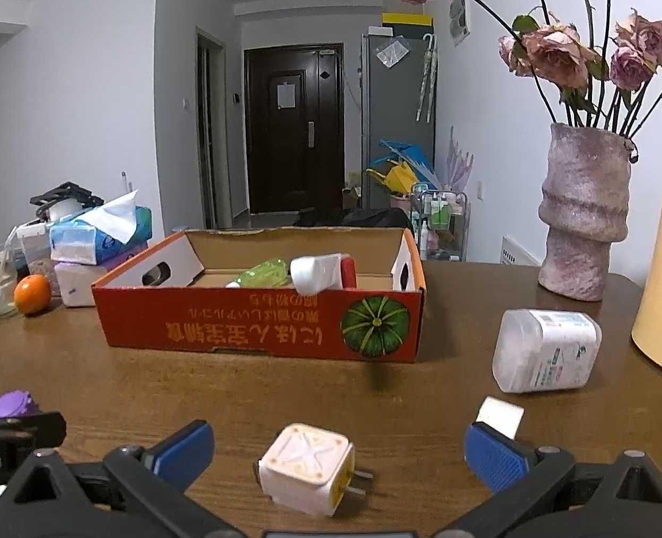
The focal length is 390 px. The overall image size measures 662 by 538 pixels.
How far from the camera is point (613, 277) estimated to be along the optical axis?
0.589 m

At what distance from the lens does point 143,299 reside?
1.147 feet

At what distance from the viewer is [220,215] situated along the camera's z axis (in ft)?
13.222

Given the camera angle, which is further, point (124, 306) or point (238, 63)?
point (238, 63)

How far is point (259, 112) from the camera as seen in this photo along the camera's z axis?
4527 millimetres

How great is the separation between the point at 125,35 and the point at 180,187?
137.9 cm

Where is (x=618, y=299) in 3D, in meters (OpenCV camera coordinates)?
(0.443, 0.028, 0.492)

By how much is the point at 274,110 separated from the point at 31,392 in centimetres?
471.9

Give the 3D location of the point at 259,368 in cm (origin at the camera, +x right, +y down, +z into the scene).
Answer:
(-6.5, 8.8, 34.2)

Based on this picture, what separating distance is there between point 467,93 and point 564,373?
206.0 cm

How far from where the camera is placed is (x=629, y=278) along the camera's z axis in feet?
2.138

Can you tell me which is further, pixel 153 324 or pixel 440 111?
pixel 440 111

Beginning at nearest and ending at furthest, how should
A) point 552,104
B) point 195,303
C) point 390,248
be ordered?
point 195,303
point 390,248
point 552,104

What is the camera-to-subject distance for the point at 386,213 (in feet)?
5.258

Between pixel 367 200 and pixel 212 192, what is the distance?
5.387 feet

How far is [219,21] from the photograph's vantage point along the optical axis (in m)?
3.502

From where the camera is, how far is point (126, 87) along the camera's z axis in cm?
239.0

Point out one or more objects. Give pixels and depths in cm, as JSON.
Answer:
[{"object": "white cube plug adapter", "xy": [308, 469], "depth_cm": 18.9}, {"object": "red cardboard box", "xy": [261, 326], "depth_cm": 34.6}, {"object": "white plastic jar", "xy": [544, 352], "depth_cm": 27.1}]
